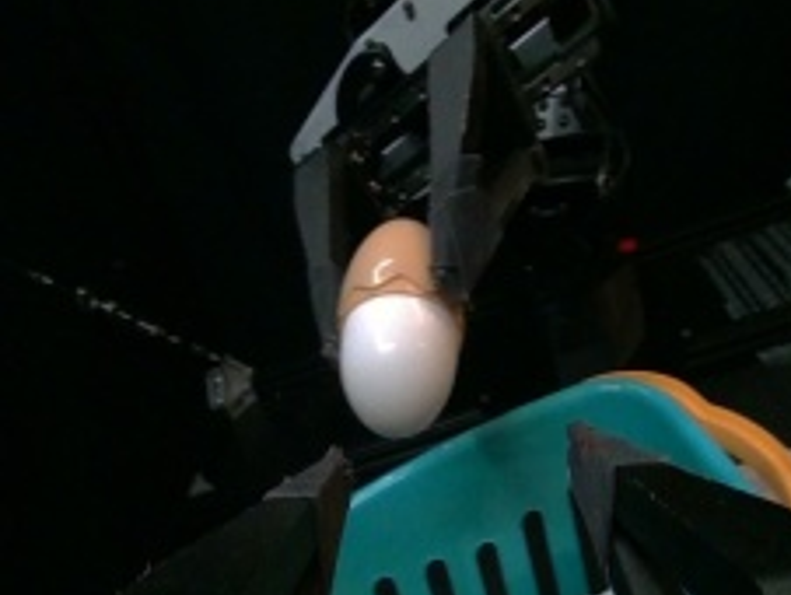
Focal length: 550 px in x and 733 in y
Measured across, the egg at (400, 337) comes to 4.0 centimeters.
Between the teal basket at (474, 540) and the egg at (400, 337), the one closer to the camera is the egg.
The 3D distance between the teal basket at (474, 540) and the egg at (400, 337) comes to 19.5 centimeters.
